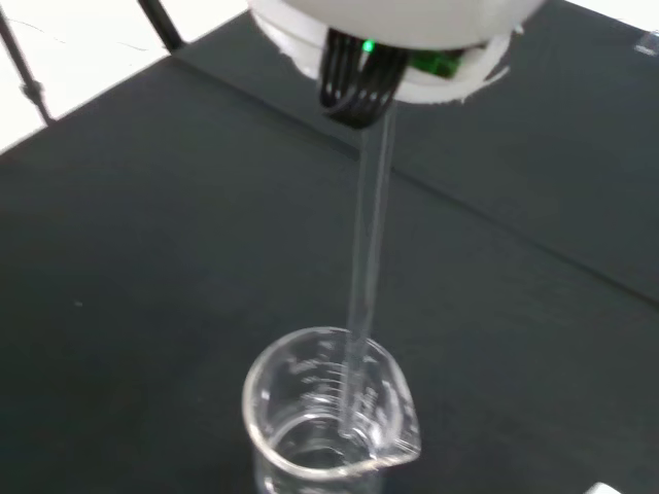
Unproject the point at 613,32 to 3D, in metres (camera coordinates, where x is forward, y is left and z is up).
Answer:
(0.647, -0.286, 0.220)

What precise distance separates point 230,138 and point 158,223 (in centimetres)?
10.4

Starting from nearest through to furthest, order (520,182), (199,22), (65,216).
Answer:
1. (65,216)
2. (520,182)
3. (199,22)

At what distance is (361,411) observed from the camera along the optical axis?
12.35 inches

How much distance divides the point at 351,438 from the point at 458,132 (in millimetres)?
298

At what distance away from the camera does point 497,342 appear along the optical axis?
15.62 inches

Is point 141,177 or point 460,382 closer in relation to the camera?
point 460,382

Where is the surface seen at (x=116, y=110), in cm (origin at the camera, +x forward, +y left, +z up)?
(52.5, 17.9, 11.4)

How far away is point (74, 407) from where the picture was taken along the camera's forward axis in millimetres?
353

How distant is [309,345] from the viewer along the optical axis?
28.1cm

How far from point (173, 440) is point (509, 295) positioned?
23.0 cm

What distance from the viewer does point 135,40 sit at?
6.187ft

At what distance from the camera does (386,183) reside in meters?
0.47

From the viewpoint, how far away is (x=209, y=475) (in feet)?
1.09

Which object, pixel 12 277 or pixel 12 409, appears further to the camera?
pixel 12 277

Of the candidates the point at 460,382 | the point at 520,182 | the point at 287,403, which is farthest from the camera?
the point at 520,182

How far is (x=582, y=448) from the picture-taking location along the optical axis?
355mm

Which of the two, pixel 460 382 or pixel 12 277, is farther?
pixel 12 277

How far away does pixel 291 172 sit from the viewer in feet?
1.60

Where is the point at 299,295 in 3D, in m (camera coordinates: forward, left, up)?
(0.411, 0.022, -0.032)

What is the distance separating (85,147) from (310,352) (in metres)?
0.30

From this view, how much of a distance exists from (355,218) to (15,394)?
0.797 feet
